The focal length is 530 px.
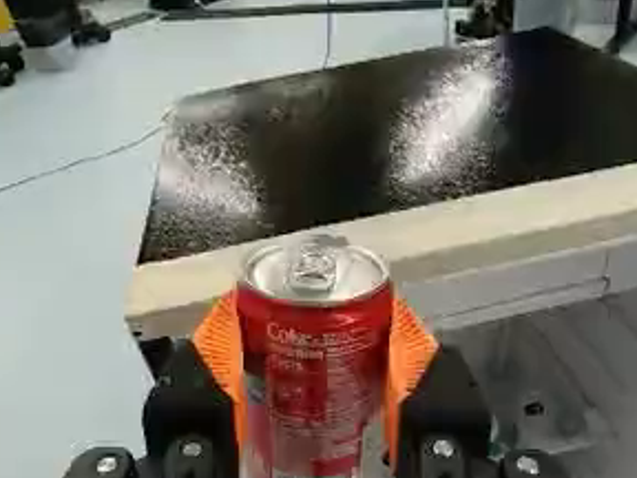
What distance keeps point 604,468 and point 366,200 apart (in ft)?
1.668

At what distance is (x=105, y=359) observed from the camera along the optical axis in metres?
1.415

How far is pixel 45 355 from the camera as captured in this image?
1.462 m

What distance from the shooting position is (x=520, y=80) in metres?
0.525

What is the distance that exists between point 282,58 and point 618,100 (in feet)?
10.720

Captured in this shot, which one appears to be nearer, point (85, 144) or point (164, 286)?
point (164, 286)

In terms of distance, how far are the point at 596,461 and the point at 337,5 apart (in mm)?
4498

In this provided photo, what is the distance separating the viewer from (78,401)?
4.277ft

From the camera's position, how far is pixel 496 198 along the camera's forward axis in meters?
0.358

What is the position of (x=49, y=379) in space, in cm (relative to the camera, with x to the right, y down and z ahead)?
(-70.0, 36.7, 138.1)

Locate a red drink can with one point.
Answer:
[315, 410]

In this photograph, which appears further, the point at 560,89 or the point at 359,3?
the point at 359,3

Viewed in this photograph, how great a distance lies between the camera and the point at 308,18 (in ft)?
14.214

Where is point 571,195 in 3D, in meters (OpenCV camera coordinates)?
(0.166, -0.028, 0.346)

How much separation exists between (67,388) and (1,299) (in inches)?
22.20

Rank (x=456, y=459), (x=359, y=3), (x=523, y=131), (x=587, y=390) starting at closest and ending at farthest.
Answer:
(x=456, y=459), (x=523, y=131), (x=587, y=390), (x=359, y=3)

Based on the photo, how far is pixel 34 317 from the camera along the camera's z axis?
161.0cm

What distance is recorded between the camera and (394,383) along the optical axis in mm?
155
